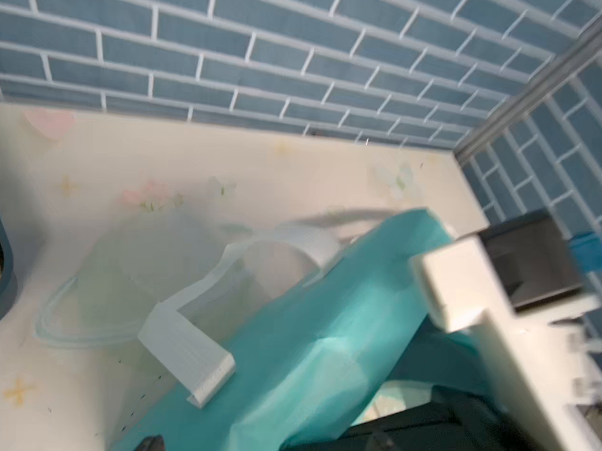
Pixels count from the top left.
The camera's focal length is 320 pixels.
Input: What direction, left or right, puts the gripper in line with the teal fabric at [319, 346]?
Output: right
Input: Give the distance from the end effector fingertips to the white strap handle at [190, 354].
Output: 7.8 cm
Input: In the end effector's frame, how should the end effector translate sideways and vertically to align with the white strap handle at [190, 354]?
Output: left by 3.8 cm, down by 2.6 cm
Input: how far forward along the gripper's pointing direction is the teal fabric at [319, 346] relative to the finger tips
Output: 5.7 cm
